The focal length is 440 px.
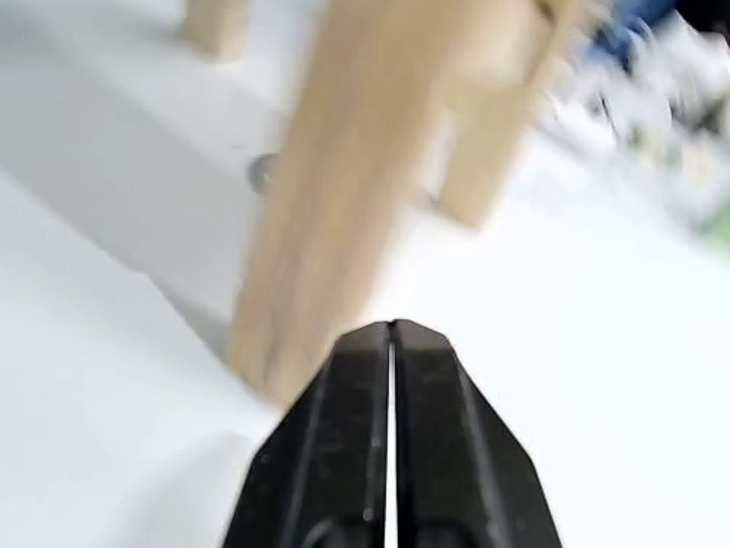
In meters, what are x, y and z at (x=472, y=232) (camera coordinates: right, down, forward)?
(0.065, -0.025, 0.269)

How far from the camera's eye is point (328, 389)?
2.73 inches

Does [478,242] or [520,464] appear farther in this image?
[478,242]

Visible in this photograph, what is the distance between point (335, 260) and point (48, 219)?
12.4 cm

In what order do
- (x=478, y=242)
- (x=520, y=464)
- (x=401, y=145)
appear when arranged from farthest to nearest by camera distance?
(x=478, y=242) → (x=401, y=145) → (x=520, y=464)

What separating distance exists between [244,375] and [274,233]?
50 millimetres

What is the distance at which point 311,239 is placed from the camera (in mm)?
116

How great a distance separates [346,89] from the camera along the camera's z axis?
10.0 cm

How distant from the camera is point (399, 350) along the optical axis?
8.0 cm

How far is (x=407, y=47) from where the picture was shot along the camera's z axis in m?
0.092

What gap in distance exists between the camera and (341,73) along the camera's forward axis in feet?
0.327

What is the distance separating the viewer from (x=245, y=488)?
59 millimetres

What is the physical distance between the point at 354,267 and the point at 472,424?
0.058m

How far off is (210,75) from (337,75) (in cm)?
27.3

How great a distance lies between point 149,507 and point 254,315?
5.6 cm

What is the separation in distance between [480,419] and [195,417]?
3.57 inches

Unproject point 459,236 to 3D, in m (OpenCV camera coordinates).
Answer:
(0.056, -0.021, 0.261)

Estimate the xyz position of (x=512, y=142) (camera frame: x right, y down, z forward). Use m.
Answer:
(0.079, -0.070, 0.244)

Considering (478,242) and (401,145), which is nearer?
(401,145)

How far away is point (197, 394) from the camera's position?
0.429ft

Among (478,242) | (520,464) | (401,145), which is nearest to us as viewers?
(520,464)

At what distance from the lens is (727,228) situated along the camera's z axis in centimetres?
39.0
